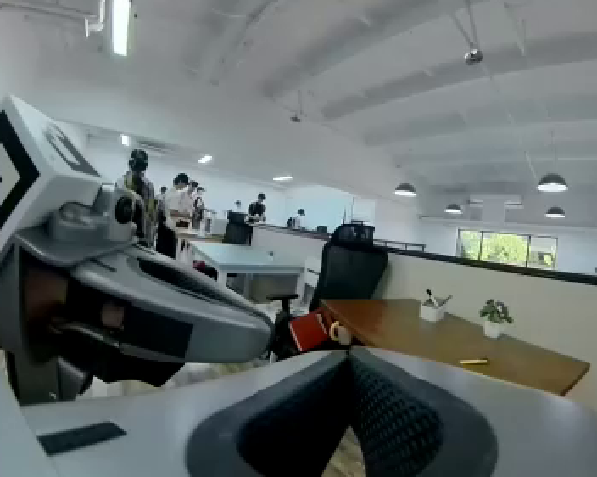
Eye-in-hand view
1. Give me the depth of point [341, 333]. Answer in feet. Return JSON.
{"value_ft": 4.4}
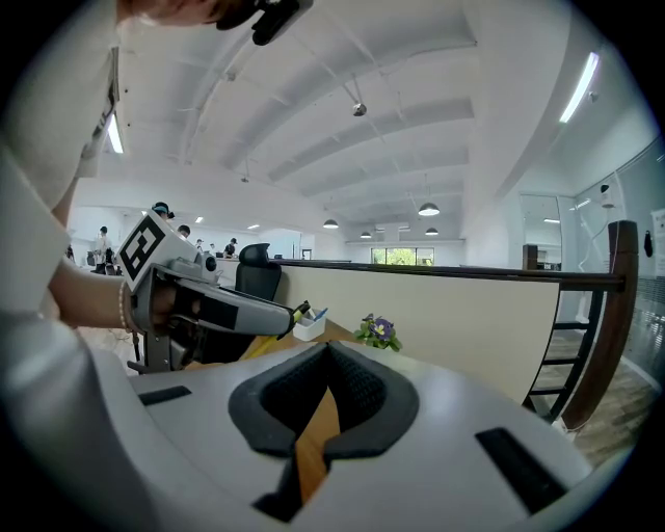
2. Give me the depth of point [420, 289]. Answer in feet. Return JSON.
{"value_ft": 2.0}
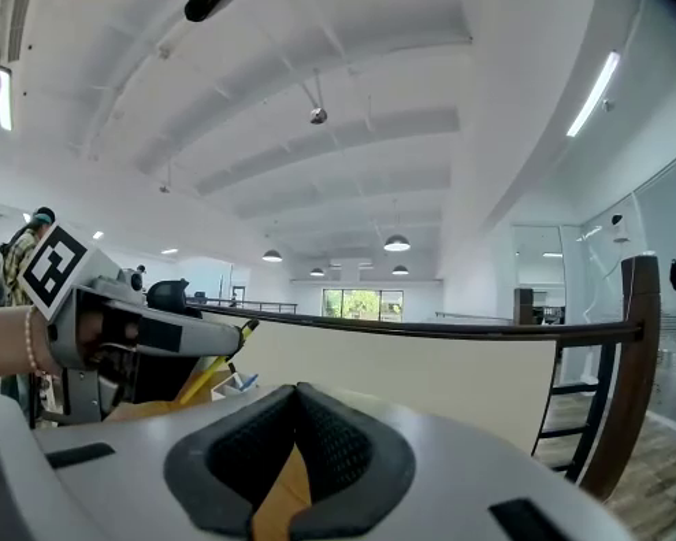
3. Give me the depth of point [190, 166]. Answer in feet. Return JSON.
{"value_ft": 10.9}
